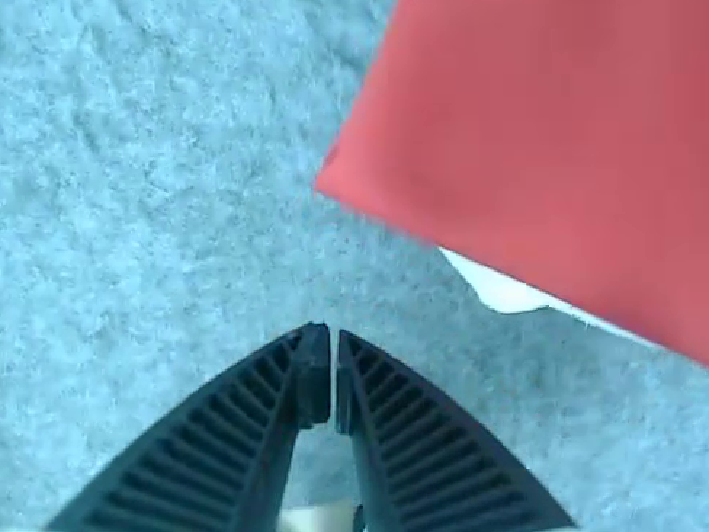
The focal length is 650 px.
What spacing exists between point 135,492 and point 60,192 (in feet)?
0.578

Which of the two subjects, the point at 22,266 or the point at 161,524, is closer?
the point at 161,524

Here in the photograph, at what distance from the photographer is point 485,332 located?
25.0cm

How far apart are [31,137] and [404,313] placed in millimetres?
147

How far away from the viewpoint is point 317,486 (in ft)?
0.902

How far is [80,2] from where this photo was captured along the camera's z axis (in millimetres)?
216

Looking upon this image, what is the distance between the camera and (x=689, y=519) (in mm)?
274

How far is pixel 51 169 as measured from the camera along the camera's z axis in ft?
0.772

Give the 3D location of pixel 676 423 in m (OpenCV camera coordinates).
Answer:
(0.128, 0.063, 0.260)

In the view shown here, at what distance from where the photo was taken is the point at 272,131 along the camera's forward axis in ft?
0.747

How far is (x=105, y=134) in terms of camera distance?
0.755 feet

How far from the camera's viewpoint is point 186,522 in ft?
0.283

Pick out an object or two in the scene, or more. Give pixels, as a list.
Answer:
- red shirt (596, 119)

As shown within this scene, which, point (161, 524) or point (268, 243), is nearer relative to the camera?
point (161, 524)

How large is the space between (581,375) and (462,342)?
0.049 metres

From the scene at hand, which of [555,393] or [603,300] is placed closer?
[603,300]

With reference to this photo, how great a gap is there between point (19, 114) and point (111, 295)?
0.071m

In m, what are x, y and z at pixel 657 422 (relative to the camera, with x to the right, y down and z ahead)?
(0.120, 0.062, 0.260)
